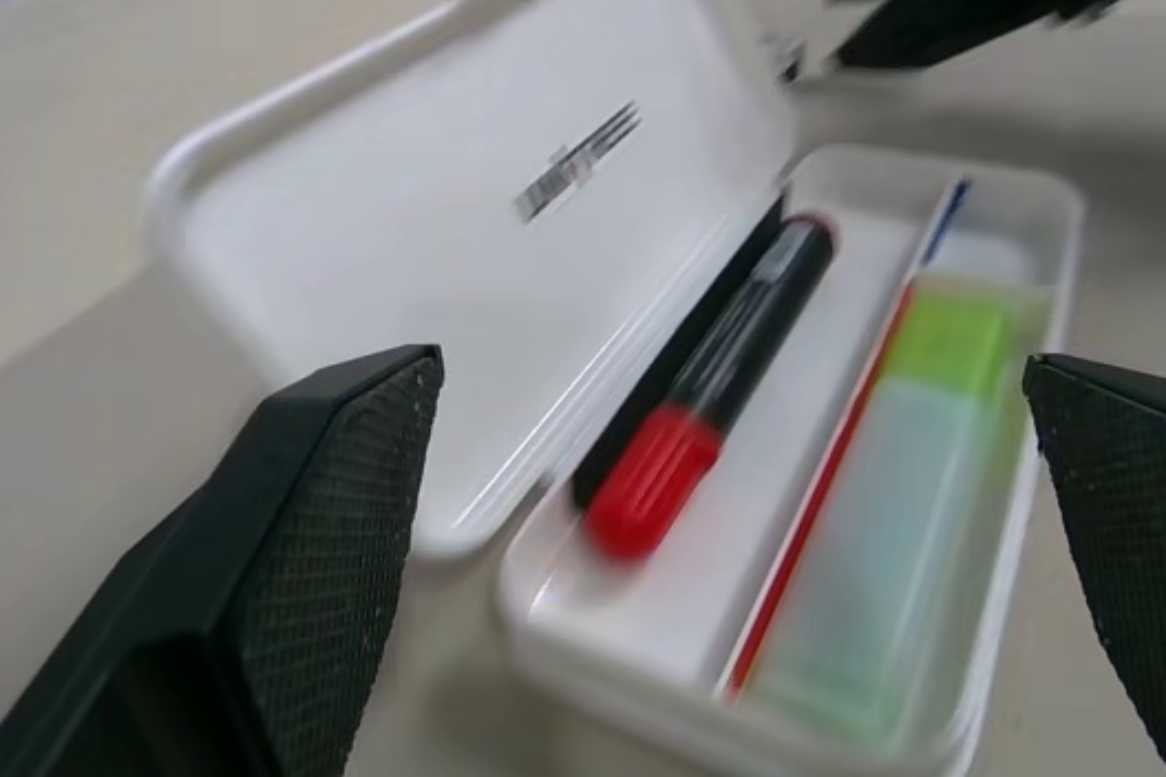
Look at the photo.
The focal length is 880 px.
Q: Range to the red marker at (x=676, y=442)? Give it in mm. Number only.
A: 200
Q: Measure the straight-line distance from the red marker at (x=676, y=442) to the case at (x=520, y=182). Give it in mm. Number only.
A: 71
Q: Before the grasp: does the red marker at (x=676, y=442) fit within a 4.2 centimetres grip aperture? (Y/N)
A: Y
